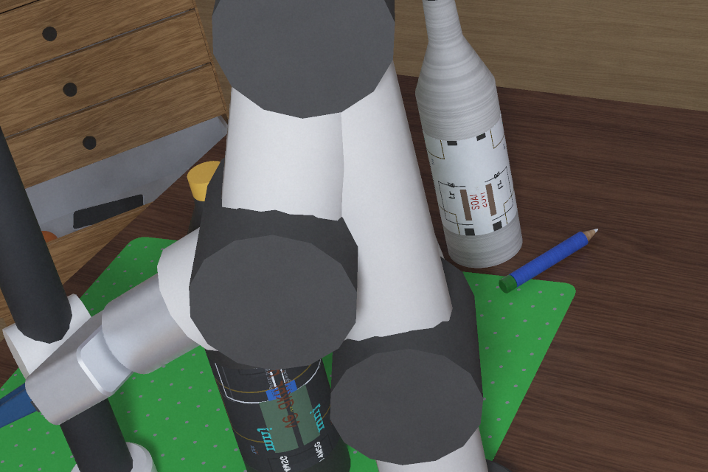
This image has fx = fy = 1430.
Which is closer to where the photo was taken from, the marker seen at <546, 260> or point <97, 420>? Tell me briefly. point <97, 420>
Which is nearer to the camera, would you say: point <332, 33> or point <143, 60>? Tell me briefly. Point <332, 33> is closest.
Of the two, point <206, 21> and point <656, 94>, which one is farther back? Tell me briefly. Point <206, 21> is the farther one.
